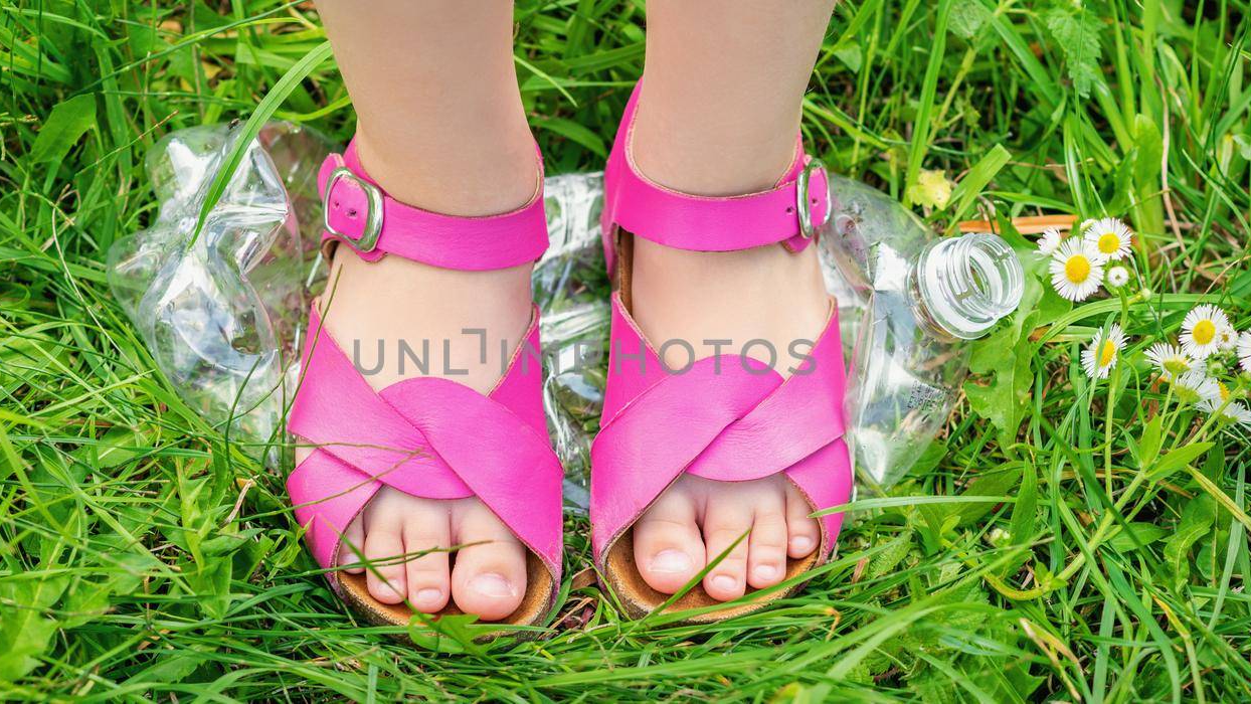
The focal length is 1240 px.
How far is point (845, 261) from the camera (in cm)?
39.0
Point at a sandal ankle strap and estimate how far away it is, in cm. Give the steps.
Position in the image: (424, 227)
Endpoints: (324, 204), (546, 246)
Apparent size = sqrt((546 - 324)**2 + (246 - 204)**2) = 226 px
Real size ~ 5.7 cm
Distance = focal length * real size / apparent size = 1240 * 5.7 / 226 = 31.3 cm
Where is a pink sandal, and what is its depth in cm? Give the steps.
Position in the image: (702, 394)
Endpoints: (640, 85), (707, 616)
Apparent size = sqrt((707 - 640)**2 + (616 - 85)**2) = 535 px
Real size ~ 13.6 cm
Distance = focal length * real size / apparent size = 1240 * 13.6 / 535 = 31.5 cm
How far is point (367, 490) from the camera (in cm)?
30.9
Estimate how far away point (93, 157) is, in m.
0.380
